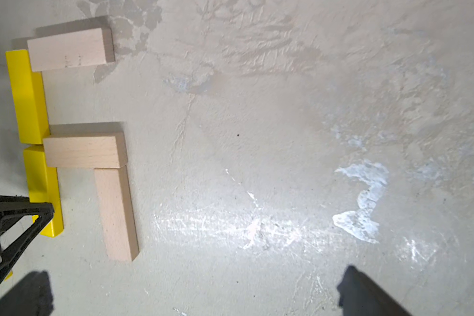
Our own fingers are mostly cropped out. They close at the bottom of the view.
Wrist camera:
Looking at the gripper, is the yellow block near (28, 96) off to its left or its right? Left
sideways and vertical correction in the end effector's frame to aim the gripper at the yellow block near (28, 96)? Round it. Left: 17 cm and down: 4 cm
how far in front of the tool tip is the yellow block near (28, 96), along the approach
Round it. 23 cm
